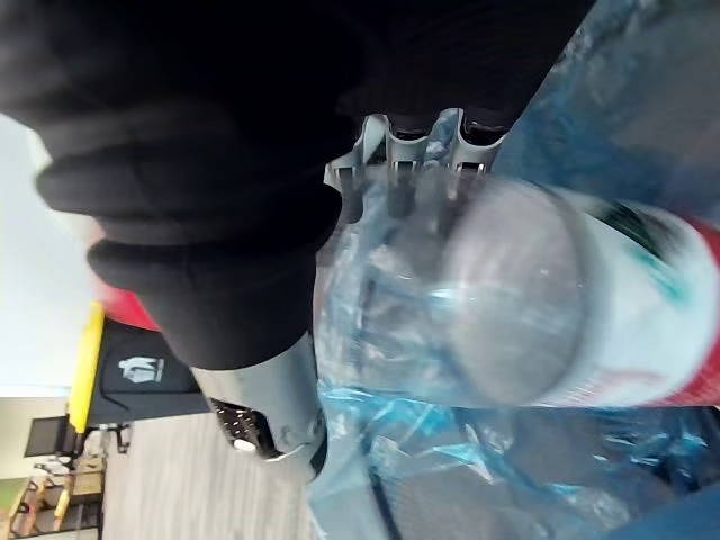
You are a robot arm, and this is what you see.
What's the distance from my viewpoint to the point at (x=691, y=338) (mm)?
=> Around 90 mm
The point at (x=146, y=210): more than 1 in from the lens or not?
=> Yep
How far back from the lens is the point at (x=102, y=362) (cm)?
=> Around 96.3 cm
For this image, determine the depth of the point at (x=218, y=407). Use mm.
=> Around 78 mm
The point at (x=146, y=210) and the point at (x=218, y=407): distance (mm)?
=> Around 51 mm
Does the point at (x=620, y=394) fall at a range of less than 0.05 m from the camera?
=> Nope
